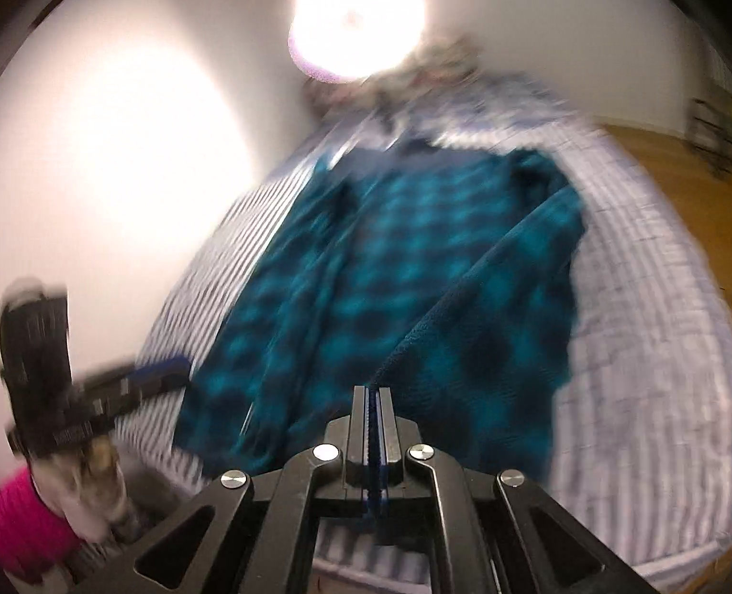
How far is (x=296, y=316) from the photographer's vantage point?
334 mm

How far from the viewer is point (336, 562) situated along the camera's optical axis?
17.0cm

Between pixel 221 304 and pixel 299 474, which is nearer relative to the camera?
pixel 299 474

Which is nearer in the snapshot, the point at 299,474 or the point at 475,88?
the point at 299,474

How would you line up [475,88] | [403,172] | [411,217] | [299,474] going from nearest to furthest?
[299,474]
[411,217]
[403,172]
[475,88]

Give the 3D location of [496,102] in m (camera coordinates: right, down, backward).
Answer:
(0.425, -0.650, -0.745)

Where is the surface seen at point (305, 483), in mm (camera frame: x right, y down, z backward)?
(-15, 46, -62)

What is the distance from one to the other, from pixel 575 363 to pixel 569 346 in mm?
17

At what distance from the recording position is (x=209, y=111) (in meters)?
0.687

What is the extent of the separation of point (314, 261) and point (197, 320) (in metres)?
0.245

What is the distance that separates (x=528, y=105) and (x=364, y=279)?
0.823 metres

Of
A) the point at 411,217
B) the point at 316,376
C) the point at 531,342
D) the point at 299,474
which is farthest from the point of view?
the point at 411,217

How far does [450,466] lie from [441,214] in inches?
15.26

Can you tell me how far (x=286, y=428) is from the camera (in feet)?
0.804

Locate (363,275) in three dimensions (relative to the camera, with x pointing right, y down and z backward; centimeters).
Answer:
(-0.3, -2.6, -36.4)

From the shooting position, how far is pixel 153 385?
0.537 ft

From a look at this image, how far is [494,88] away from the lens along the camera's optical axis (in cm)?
88.0

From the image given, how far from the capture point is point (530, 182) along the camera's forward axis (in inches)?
13.83

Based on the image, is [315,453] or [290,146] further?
[290,146]

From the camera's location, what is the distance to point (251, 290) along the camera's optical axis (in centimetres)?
40.2

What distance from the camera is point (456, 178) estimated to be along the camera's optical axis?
45.8 centimetres

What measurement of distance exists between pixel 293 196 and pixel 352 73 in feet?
2.543

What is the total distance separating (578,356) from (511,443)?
10.3cm
